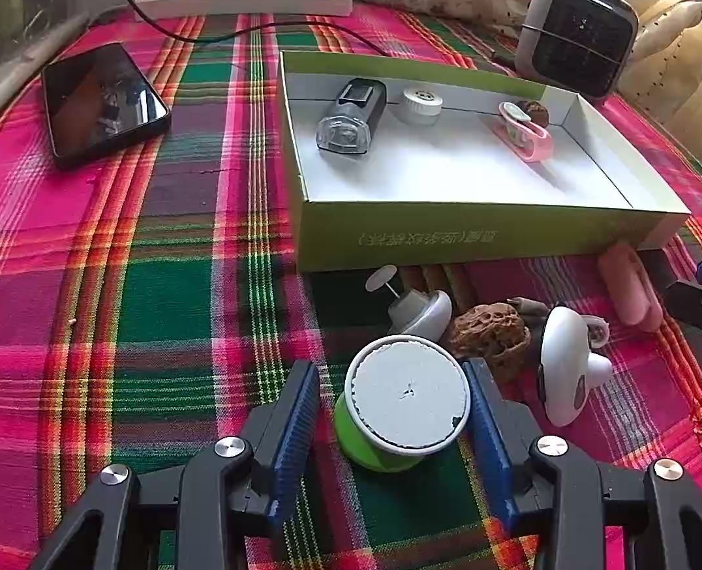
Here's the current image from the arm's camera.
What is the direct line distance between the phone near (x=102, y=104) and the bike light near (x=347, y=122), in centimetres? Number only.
16.0

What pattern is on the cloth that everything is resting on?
It has a plaid pattern of crossing stripes in pink, green, red and yellow.

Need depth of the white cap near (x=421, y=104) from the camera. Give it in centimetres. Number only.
22.6

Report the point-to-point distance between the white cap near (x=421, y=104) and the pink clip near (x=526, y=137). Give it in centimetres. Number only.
7.3

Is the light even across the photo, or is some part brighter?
It is uneven, with the inside of the box and the cloth at the left looking brighter than the rest.

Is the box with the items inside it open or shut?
Open at the top

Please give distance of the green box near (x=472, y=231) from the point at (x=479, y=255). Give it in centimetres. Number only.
1.9

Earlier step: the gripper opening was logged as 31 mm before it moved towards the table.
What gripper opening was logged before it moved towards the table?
The logged gripper opening was 31 mm.

